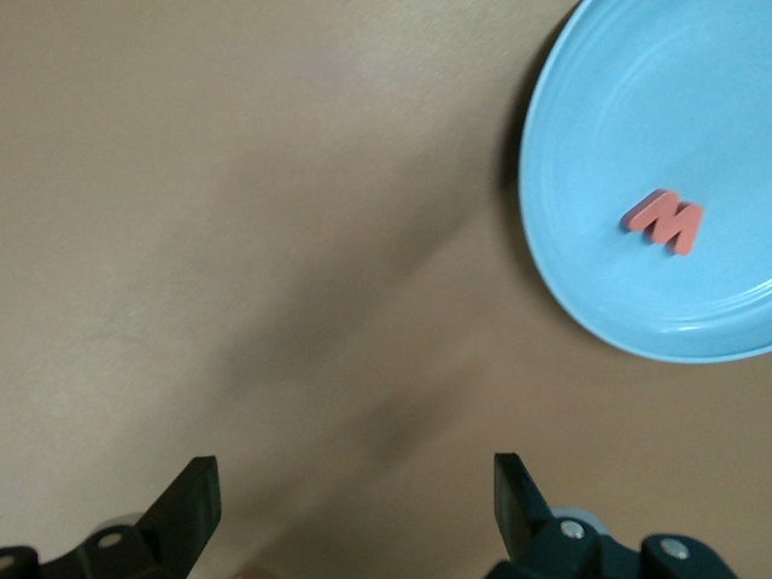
### Report the distance the blue plate at pixel (627,109) lies ahead of the fingertips along the gripper's heading.
6.2 cm

### From the hand camera, give the blue plate at pixel (627,109)'s vertical offset from the gripper centerline.
Up: 13.7 cm

### what sideways move puts the gripper in line with the blue plate at pixel (627,109)?
Right: 12.1 cm

